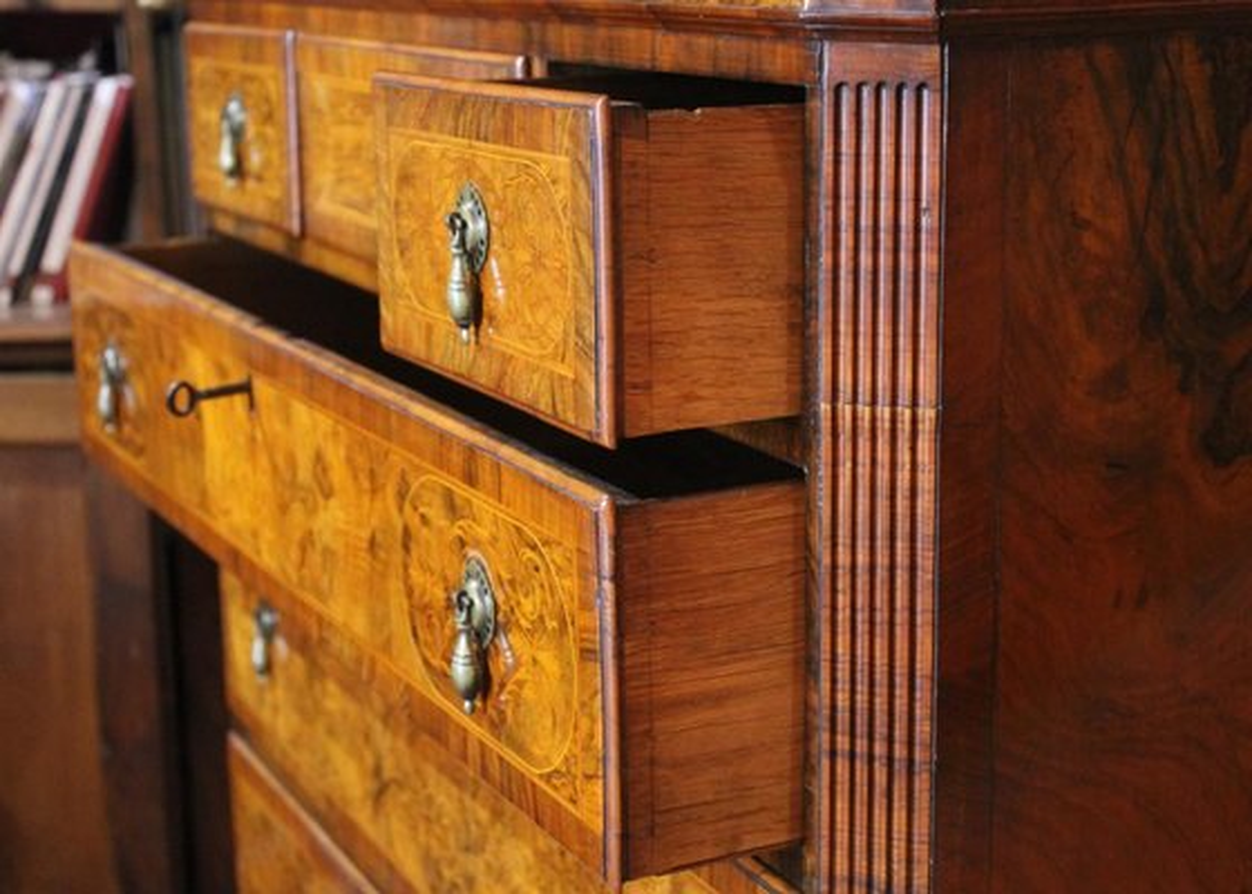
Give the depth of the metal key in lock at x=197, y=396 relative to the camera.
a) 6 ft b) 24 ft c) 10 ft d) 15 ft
a) 6 ft
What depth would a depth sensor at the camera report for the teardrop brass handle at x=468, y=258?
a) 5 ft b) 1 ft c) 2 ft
a) 5 ft
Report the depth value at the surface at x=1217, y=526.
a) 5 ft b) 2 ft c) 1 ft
a) 5 ft
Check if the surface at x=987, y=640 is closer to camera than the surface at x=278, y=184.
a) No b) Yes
b) Yes
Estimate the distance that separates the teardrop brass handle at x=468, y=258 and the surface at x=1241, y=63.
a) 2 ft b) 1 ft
b) 1 ft
